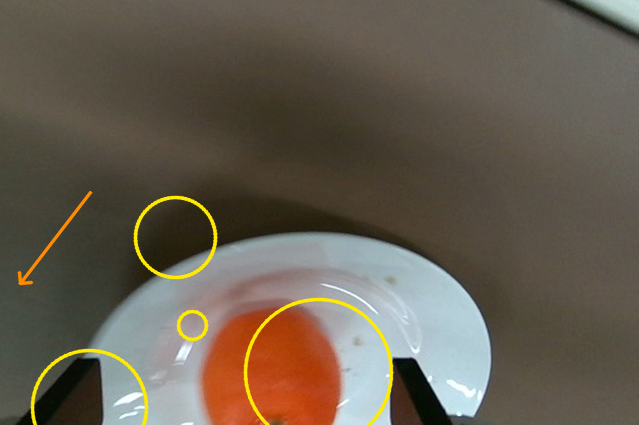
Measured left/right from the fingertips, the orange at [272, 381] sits 0.7 centimetres to the right.
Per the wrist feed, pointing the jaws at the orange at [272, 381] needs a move down.
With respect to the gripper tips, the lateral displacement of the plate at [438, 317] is 10.0 centimetres to the right.
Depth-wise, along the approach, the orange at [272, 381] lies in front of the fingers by 7.5 centimetres.
